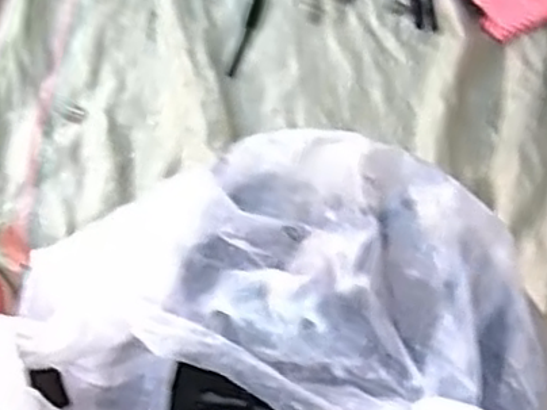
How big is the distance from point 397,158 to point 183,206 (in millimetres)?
119

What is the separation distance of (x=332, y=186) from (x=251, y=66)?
548 mm

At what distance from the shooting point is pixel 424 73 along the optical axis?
1.01 meters

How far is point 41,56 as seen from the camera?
1.03 meters

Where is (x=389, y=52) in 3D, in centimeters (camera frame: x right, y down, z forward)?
(13.2, -17.2, 103.2)

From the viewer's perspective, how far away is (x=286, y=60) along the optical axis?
102.2cm

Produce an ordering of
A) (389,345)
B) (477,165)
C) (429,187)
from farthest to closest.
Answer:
(477,165) > (429,187) > (389,345)

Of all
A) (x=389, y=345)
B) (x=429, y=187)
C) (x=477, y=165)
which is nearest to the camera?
(x=389, y=345)

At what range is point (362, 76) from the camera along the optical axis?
1.02 metres

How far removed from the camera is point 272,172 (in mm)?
529

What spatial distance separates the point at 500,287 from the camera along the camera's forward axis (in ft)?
1.51

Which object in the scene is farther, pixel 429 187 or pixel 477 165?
pixel 477 165

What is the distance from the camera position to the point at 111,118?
3.261ft

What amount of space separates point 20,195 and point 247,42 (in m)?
0.31

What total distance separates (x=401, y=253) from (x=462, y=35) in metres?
0.60

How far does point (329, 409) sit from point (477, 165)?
22.66 inches

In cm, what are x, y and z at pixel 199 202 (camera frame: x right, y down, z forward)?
(-3.9, -0.1, 47.7)

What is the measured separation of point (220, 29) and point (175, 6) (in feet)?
0.19

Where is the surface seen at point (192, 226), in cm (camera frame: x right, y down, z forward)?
(-4.3, 1.2, 47.5)

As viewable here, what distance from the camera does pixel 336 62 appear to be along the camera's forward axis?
103.0 centimetres

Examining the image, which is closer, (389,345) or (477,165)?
(389,345)

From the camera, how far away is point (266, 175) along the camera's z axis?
531 millimetres
